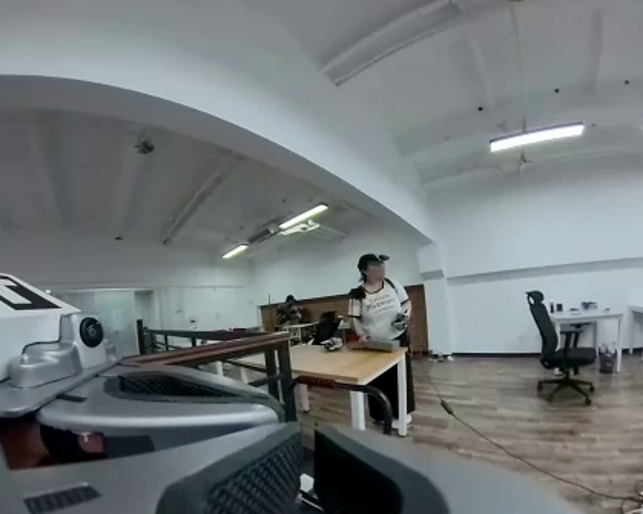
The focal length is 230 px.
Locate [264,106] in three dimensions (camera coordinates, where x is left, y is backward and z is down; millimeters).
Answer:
(349, -1424, -996)

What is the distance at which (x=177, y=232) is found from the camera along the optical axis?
5.095m

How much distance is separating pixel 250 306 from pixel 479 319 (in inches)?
212.74

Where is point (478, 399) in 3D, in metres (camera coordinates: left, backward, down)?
(-1.708, -1.910, 1.414)

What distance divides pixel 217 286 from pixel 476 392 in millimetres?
5934

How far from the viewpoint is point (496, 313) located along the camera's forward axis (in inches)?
132.57

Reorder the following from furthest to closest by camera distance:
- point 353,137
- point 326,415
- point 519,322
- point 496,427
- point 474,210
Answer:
1. point 474,210
2. point 519,322
3. point 353,137
4. point 326,415
5. point 496,427

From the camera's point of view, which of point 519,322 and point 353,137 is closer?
point 353,137

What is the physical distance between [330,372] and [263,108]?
1.696 metres

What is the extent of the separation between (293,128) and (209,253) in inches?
206.56

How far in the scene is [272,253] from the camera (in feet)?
21.690

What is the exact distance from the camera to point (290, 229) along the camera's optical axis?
478.3 centimetres

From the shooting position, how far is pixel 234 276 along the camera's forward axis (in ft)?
19.926

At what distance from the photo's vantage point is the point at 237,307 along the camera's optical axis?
5.934 metres

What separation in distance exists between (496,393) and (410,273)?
2768 mm

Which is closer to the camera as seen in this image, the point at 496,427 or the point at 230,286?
the point at 496,427

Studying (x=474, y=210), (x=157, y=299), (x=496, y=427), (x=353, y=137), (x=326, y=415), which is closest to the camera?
(x=496, y=427)

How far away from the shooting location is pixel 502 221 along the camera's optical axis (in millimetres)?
3429

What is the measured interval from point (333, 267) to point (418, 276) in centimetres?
202.9

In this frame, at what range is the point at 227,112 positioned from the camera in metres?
1.180

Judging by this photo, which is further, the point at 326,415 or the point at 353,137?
the point at 353,137

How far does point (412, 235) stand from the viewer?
365.1 centimetres

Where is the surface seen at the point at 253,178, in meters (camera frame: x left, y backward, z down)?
(1.126, -3.900, -1.365)
